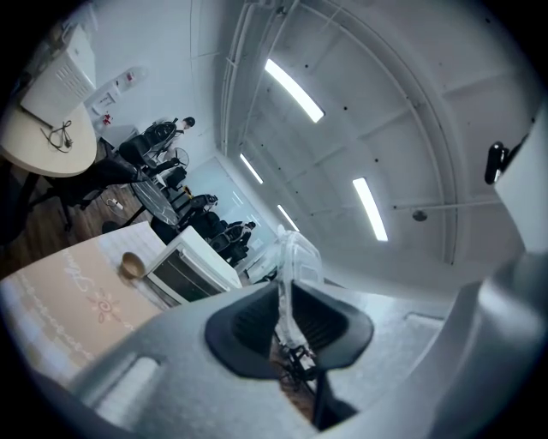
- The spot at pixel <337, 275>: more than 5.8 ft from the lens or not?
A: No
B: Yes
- B
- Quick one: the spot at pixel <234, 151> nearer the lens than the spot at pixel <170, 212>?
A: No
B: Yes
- A
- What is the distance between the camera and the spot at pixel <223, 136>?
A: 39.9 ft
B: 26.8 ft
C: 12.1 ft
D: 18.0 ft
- C
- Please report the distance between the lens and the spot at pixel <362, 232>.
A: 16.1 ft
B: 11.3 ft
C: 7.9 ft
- B
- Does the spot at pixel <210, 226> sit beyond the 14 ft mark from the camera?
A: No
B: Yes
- A
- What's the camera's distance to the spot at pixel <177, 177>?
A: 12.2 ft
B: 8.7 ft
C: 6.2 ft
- A
